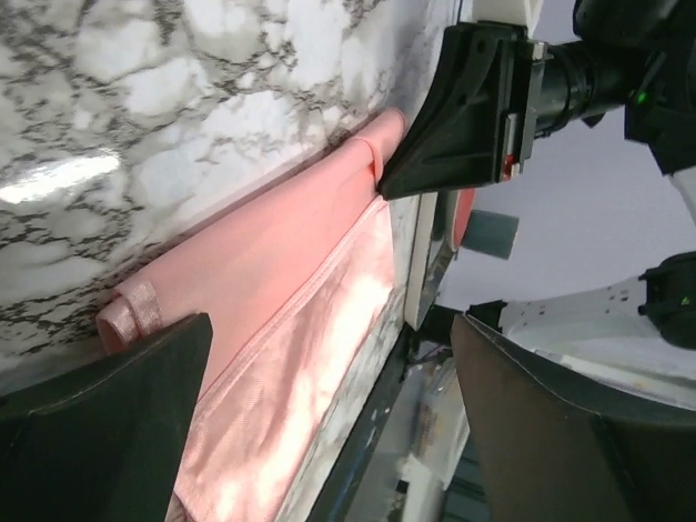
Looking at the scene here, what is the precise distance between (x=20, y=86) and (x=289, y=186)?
0.114 meters

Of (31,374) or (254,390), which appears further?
(254,390)

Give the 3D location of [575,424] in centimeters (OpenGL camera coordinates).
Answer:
(3.7, -2.7, -7.0)

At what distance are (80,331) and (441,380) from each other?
3.176ft

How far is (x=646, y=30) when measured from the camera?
0.913 ft

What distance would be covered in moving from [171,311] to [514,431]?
10.3 centimetres

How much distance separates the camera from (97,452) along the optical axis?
0.269ft

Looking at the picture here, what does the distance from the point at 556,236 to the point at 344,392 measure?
66.8cm

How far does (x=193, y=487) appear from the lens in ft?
0.548

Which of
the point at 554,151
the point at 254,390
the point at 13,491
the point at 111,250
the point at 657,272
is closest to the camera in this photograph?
the point at 13,491

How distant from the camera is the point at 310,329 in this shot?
0.255m

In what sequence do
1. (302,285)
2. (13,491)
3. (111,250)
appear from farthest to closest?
(302,285), (111,250), (13,491)

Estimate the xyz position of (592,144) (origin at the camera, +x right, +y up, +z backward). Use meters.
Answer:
(0.440, 0.209, -0.780)

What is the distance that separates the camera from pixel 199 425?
166 millimetres

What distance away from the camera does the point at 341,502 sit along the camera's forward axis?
464 millimetres

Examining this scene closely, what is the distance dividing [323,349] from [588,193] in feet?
2.407

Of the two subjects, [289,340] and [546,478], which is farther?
[289,340]

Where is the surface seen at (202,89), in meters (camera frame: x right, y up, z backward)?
(-0.045, 0.054, -0.136)

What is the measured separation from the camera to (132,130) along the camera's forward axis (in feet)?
0.377

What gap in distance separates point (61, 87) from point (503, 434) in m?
0.129

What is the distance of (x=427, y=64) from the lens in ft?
1.288

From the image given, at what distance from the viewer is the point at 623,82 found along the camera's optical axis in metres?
0.311

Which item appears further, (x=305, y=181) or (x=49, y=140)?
(x=305, y=181)
